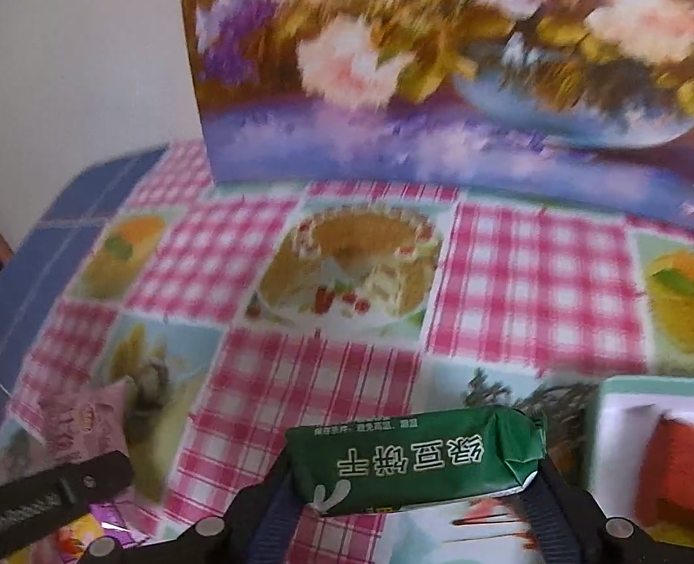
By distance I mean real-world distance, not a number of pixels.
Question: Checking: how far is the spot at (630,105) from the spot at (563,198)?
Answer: 3.4 in

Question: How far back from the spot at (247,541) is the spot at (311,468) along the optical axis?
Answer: 1.2 in

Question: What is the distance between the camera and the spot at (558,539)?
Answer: 2.5 in

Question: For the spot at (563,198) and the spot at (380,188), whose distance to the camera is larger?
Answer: the spot at (380,188)

